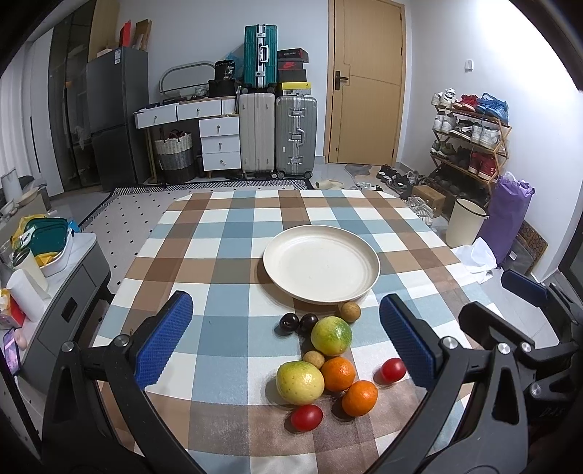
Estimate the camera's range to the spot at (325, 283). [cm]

35 cm

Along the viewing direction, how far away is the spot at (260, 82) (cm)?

155 cm

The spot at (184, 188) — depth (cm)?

178 cm

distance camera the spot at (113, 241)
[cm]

113 cm

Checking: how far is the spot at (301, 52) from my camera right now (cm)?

152 cm

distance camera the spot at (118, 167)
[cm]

169 cm

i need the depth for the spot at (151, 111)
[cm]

148 cm

